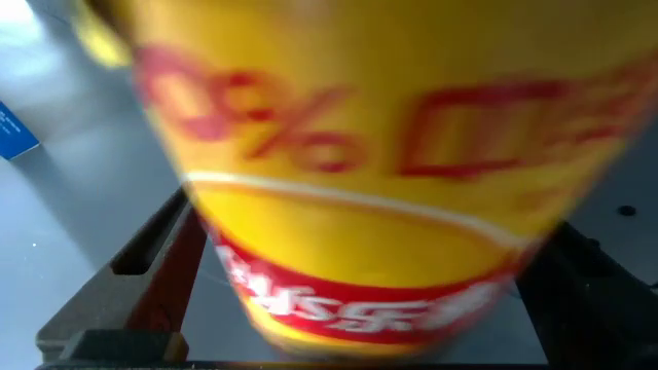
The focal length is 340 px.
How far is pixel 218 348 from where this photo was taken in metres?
0.187

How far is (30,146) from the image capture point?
0.293 m
